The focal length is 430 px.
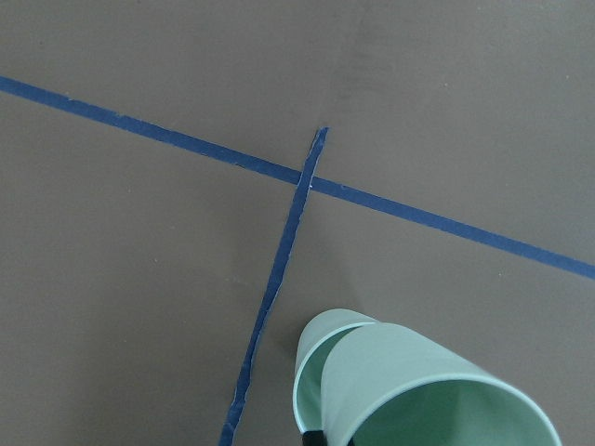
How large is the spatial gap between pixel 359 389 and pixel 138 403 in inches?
7.87

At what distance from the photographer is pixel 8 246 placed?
0.944 ft

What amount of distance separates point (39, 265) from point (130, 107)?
12.3 cm

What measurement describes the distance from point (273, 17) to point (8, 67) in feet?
0.588

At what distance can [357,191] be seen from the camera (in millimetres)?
301

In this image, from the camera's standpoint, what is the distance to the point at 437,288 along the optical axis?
30.8 centimetres

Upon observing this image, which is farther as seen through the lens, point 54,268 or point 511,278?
point 511,278

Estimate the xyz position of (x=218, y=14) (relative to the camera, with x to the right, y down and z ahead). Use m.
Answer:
(-0.054, -0.142, 0.292)

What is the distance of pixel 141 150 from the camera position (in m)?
0.291

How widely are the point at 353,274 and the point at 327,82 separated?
0.135 metres

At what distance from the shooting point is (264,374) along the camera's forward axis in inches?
11.90

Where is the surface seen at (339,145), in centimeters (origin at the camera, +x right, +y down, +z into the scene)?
(2.9, -5.5, 30.0)

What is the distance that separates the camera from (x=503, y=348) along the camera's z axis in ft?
1.027

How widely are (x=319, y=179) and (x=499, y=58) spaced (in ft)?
0.507

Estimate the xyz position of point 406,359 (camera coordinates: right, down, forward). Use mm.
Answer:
(44, 55, 176)

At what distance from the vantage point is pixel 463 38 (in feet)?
0.992

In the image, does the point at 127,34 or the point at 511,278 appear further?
the point at 511,278

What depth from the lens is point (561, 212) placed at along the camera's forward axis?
312mm

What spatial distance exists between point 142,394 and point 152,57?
23.0cm

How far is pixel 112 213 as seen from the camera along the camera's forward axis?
291 mm
